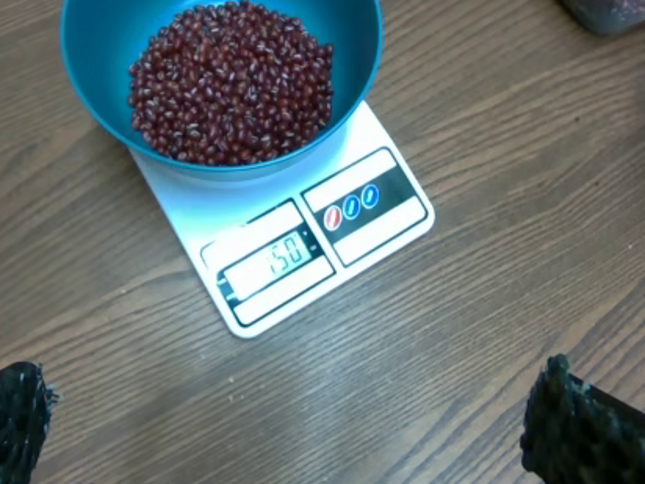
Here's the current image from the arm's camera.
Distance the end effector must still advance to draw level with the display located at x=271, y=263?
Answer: Roughly 20.0 cm.
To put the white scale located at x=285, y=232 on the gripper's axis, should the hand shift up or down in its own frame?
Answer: Move the gripper down.
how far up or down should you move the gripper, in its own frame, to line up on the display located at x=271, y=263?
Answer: Go 9.5 cm down.
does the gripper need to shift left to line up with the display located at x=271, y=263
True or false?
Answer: True
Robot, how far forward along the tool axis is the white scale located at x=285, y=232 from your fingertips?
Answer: 21.2 cm more.
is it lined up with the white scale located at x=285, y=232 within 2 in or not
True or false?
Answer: False
